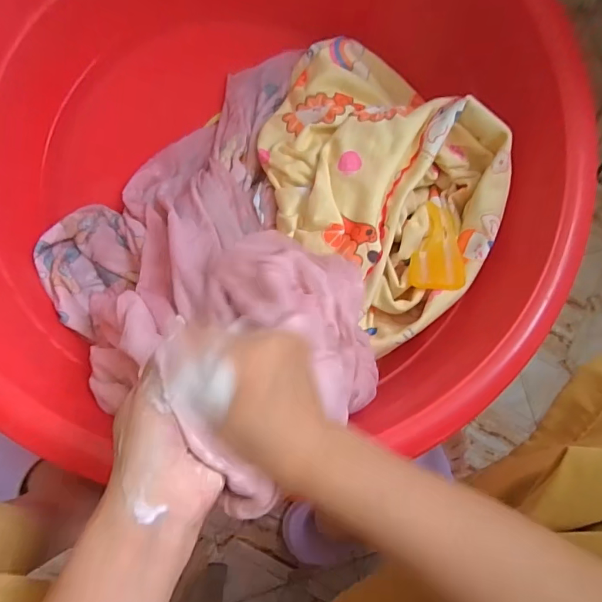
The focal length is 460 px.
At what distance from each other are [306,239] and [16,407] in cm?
29.8

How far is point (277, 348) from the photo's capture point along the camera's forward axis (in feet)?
0.877

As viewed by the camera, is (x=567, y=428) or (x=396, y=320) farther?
(x=396, y=320)

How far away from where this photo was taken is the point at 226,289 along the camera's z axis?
39.4 cm

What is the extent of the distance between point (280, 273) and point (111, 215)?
0.297m

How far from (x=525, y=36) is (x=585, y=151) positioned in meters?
0.148

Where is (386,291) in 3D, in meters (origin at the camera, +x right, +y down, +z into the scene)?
(0.095, -0.011, 0.506)

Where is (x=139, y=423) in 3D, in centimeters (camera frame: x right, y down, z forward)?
(-9.2, 7.0, 26.3)

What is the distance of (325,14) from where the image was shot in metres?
0.645

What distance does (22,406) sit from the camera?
0.367 meters

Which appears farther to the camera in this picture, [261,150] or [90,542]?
[261,150]

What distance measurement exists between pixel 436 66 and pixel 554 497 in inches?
20.49

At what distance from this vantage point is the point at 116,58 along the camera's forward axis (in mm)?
593

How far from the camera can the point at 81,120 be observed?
0.602m

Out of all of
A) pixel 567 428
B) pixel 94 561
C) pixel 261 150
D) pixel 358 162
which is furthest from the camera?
pixel 261 150

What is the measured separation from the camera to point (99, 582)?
0.235 m

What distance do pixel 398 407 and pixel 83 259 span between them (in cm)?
41.4

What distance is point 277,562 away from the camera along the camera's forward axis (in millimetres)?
578

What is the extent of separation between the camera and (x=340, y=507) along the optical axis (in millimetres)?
262

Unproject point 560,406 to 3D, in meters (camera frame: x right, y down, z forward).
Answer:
(0.236, 0.096, 0.419)

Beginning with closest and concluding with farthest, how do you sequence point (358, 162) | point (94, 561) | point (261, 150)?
point (94, 561) → point (358, 162) → point (261, 150)

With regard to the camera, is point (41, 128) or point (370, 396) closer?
point (370, 396)

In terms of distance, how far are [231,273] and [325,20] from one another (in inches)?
17.84
